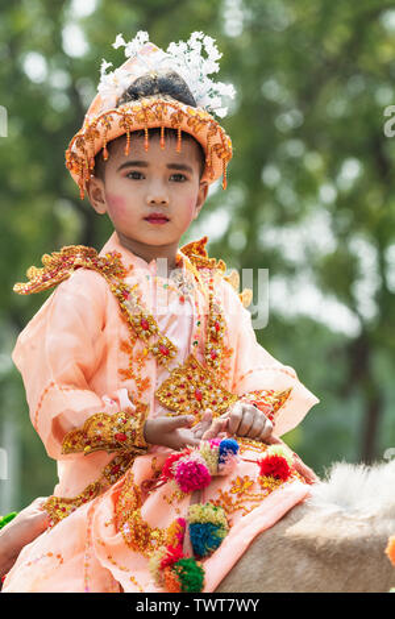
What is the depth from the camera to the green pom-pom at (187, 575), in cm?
474.6
